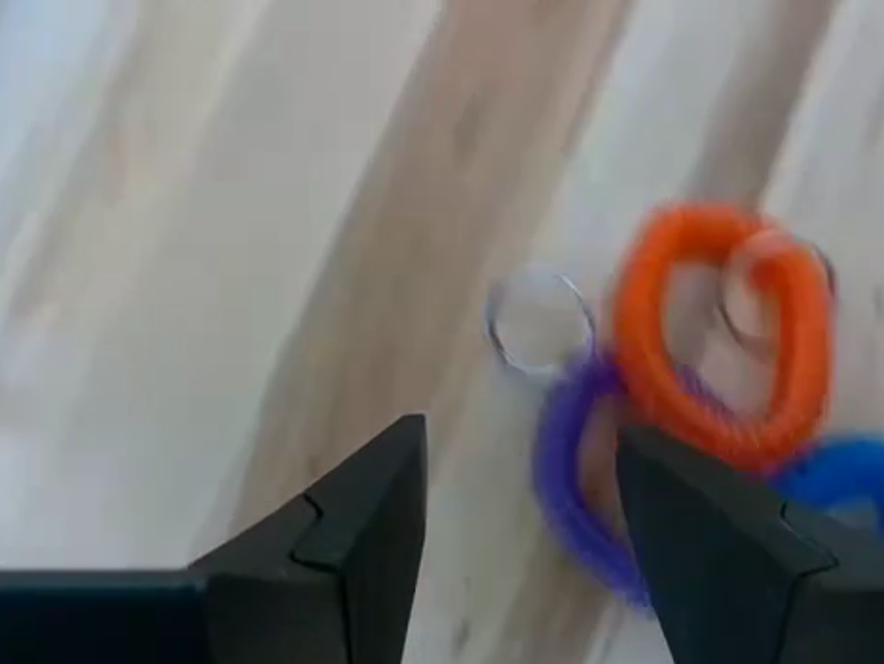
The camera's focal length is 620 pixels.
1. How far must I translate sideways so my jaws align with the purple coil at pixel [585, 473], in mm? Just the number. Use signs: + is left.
-16
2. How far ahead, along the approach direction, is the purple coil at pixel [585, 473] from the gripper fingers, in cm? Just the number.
1.8
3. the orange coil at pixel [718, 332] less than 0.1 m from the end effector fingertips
Yep
